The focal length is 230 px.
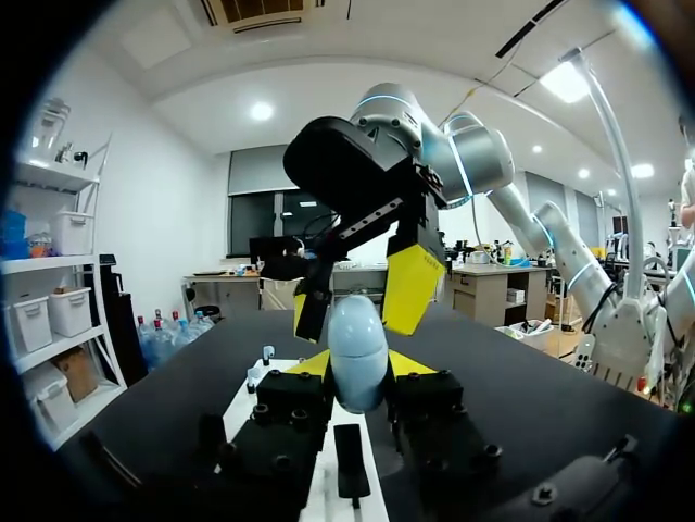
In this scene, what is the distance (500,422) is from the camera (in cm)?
16.4

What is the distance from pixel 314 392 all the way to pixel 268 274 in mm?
1834

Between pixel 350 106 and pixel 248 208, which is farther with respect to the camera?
pixel 248 208

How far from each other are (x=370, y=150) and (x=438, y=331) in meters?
0.42

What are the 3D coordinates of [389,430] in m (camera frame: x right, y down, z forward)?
(0.032, 0.168, 0.188)

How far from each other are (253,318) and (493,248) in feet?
8.15

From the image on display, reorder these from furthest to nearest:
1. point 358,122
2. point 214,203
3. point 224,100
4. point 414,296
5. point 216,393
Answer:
1. point 214,203
2. point 224,100
3. point 216,393
4. point 358,122
5. point 414,296

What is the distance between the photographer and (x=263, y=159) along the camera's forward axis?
9.032ft

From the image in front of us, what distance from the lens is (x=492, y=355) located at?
1.058 feet

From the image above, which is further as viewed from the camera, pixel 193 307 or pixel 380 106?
pixel 193 307

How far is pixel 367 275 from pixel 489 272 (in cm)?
140.5

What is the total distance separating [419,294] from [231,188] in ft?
11.13

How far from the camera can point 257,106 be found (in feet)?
5.82

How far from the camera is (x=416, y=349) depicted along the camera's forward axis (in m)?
0.39

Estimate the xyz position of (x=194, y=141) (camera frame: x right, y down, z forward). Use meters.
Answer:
(-2.128, -1.610, 2.083)

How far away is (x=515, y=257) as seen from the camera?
106.27 inches

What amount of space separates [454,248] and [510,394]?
6.177 feet

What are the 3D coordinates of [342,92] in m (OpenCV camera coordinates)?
(-0.152, -1.660, 1.741)

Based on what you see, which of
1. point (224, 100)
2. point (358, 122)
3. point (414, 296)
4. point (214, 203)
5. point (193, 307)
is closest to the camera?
point (414, 296)

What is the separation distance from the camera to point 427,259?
4.13 inches

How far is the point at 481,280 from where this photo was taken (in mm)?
1620

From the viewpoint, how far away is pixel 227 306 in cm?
255.0

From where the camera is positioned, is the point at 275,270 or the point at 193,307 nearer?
the point at 275,270
